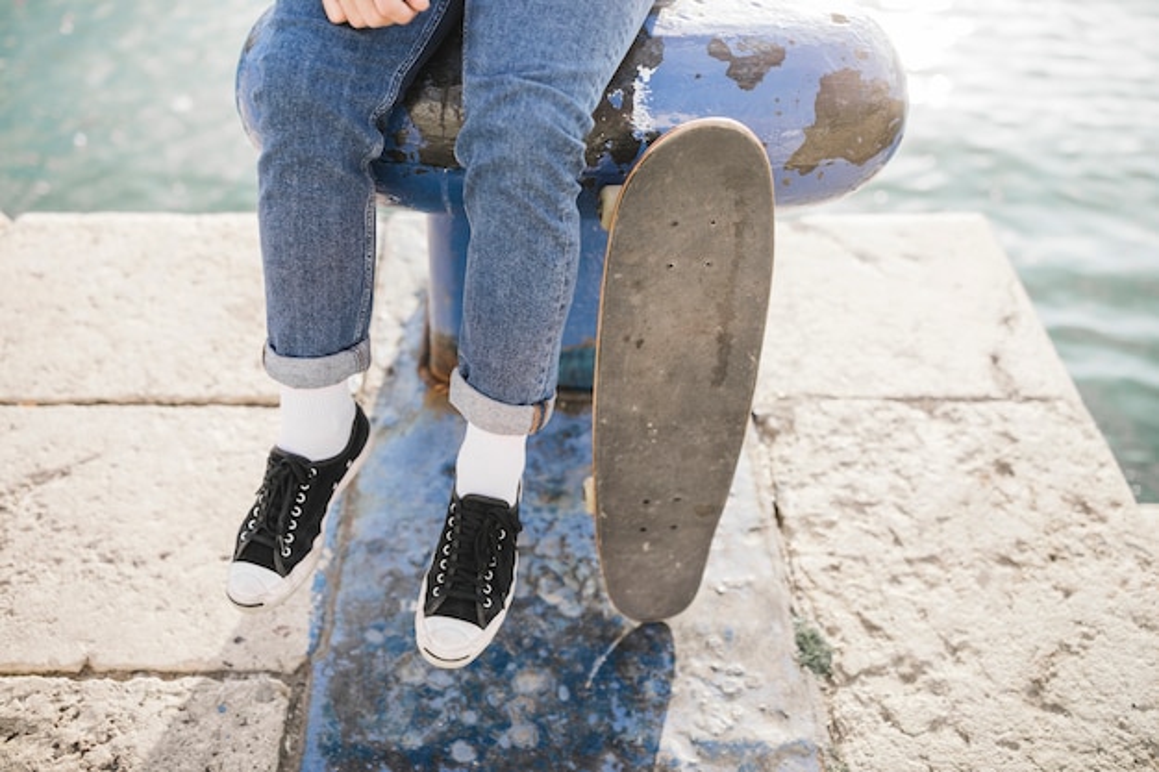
Prompt: How long would the black sneaker seen at [289, 521] be if I held it up to a ruler? Reply in plain English.
Response: Approximately 0.29 meters.

Prompt: Give me the longest visible dimension of the skateboard. Reply in plain English.
Response: About 0.60 meters.

Prompt: How wide is the white rubber sole seen at [306, 561], so I know how far to open the claw? Reply in plain English.
Response: Somewhere near 0.11 meters.

Prompt: Compute the real length of the rolled jeans cuff seen at [317, 367]. Reply in plain English.
Response: 0.13 meters end to end.

Prompt: Quick one: is the black sneaker seen at [289, 521] under 0.2 meters wide? Reply YES or NO.
Response: YES

Prompt: Edge to edge, how wide is the skateboard? Reply in plain English.
Response: I'd estimate 0.19 meters.

Prompt: In this picture, how far from the camera is the white sock seen at [315, 421]? Reply in plain English.
Response: Its depth is about 1.68 meters.

